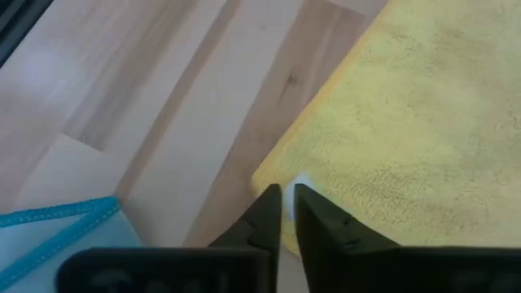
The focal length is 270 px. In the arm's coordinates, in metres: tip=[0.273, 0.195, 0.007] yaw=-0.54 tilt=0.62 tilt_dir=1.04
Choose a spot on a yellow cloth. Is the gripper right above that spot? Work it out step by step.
Yellow cloth: pixel (402, 139)
Where the gripper would land: (283, 197)
Error right in the picture ≈ 0.062 m
Error up in the picture ≈ 0.030 m
Picture right, in the arm's axes = (cos(yaw), sin(yaw)) = (cos(-0.54), sin(-0.54)) = (0.858, -0.514)
Picture up, in the arm's axes = (-sin(yaw), cos(yaw)) = (0.514, 0.858)
Move = error right · picture right + error up · picture up = 0.062 · (0.858, -0.514) + 0.030 · (0.514, 0.858) = (0.069, -0.006) m
New position = tip + move = (0.273, 0.195) + (0.069, -0.006) = (0.342, 0.189) m
Length of the move = √(0.069² + (-0.006)²) = 0.069 m
Lined up (within 0.02 m)? 0.069 ≥ 0.02, so no
